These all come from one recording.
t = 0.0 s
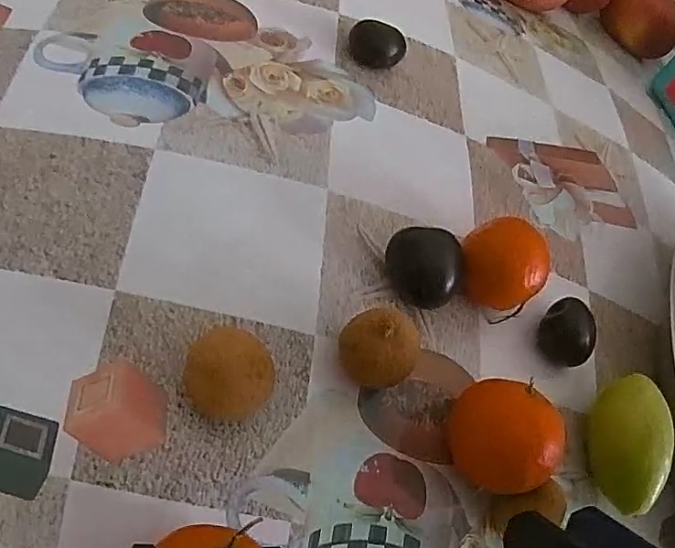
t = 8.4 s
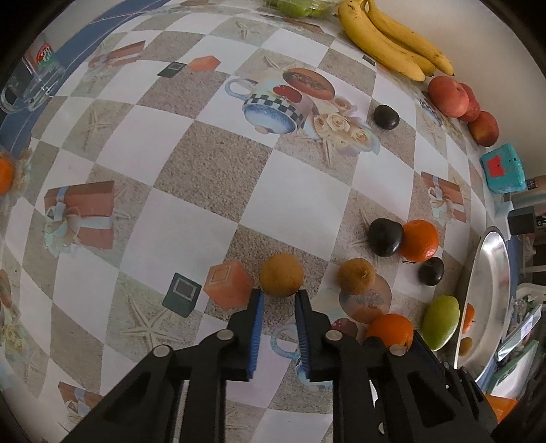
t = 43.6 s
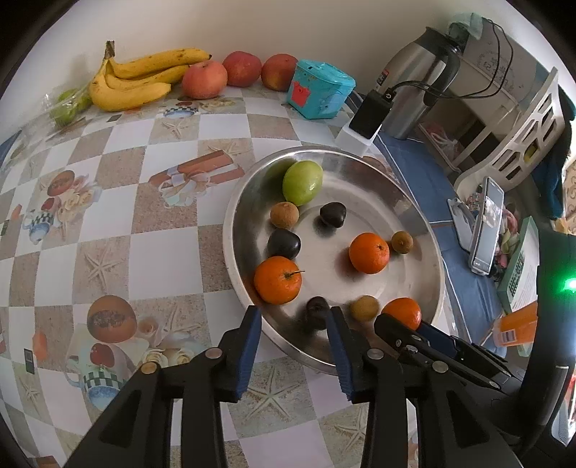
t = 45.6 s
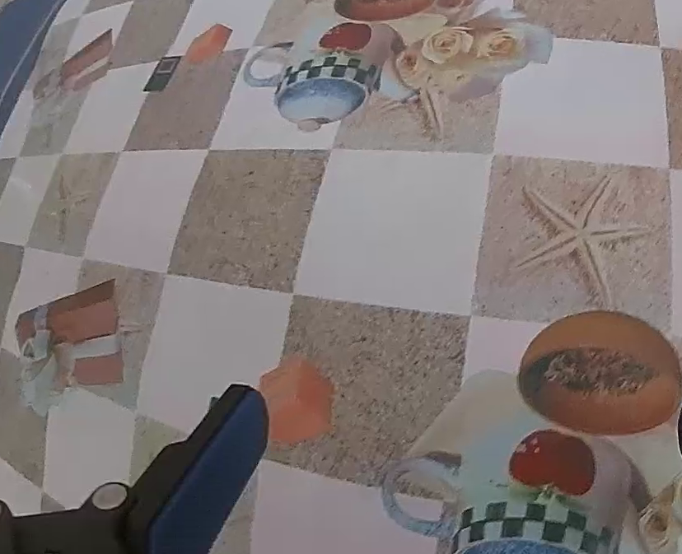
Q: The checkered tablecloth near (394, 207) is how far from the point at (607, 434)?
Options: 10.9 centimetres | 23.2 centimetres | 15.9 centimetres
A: 10.9 centimetres
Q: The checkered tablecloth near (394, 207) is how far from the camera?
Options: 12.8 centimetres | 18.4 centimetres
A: 18.4 centimetres
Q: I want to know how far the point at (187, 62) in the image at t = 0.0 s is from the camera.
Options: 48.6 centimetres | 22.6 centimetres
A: 22.6 centimetres
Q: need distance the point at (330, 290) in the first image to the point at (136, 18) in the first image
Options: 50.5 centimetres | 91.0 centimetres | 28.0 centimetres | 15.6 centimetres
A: 15.6 centimetres
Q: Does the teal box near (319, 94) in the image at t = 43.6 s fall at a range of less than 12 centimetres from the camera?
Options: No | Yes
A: No
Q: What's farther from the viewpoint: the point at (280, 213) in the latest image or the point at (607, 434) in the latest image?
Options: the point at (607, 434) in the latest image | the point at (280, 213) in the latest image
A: the point at (280, 213) in the latest image
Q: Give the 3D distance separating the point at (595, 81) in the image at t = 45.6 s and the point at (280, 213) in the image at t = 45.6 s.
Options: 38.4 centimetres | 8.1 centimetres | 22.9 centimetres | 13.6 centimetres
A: 13.6 centimetres
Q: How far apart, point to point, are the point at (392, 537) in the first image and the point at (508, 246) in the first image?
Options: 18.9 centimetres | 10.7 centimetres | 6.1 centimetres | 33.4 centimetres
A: 10.7 centimetres
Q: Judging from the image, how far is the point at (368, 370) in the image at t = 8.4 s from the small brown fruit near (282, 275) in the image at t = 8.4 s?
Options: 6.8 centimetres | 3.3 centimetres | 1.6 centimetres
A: 6.8 centimetres
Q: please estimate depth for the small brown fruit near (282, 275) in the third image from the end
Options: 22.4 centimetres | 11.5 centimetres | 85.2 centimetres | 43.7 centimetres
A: 11.5 centimetres
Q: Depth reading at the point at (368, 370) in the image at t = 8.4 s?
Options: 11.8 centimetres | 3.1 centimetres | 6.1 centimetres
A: 6.1 centimetres
